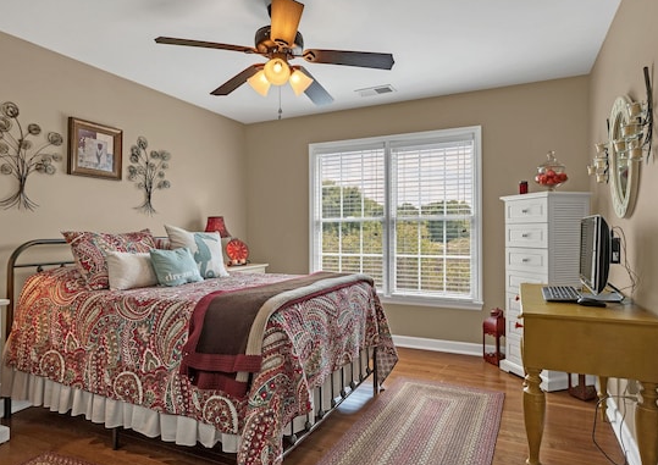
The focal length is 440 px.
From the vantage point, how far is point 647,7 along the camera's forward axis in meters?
2.23

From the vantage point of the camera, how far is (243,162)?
18.4 feet

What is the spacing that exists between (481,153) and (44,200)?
3.90 m

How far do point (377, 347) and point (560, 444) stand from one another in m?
1.29

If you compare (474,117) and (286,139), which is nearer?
(474,117)

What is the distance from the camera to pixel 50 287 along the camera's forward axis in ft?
9.01

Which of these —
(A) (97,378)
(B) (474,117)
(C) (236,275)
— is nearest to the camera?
(A) (97,378)

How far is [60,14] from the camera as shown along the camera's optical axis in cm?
277

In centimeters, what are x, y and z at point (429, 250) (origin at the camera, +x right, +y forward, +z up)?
(106, 472, -20)

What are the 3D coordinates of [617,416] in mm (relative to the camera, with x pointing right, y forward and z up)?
(1757, 2739, -1127)

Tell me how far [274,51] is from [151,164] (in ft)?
7.07

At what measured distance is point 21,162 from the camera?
3.10 m

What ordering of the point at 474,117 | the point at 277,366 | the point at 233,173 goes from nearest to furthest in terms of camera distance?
the point at 277,366 < the point at 474,117 < the point at 233,173

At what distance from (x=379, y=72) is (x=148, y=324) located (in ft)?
9.33

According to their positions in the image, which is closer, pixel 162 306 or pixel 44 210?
pixel 162 306

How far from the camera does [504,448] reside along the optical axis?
2.52 m

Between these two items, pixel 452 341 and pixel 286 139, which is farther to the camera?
pixel 286 139

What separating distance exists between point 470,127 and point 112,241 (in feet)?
11.3

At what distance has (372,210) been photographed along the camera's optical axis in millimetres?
4992

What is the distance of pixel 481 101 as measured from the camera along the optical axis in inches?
175

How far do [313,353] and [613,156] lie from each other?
84.3 inches

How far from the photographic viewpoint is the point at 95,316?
2501 millimetres

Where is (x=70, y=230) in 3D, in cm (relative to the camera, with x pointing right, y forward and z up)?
(-208, 346, 2)
